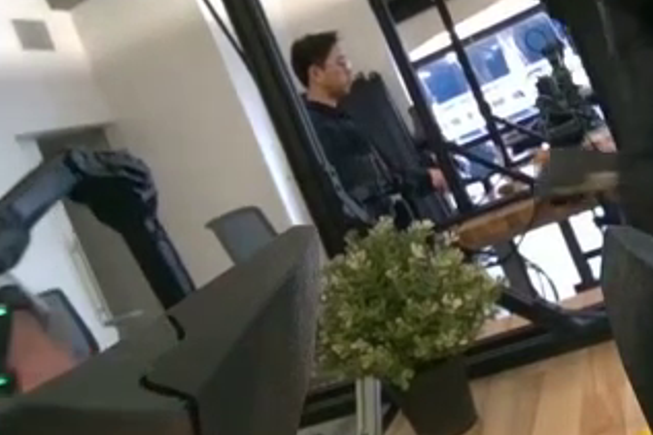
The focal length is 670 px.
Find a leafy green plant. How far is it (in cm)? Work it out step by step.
Position in the image: (406, 295)
Edge pixels: (390, 382), (424, 222)
Apparent size = sqrt((424 - 390)**2 + (382 - 222)**2) = 164 px
Physical size ~ 16.0 cm
Distance from the camera = focal length * physical size / apparent size = 670 * 16.0 / 164 = 65.4 cm
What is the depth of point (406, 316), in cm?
61.9
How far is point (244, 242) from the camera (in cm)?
274.9
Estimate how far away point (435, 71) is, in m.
4.05
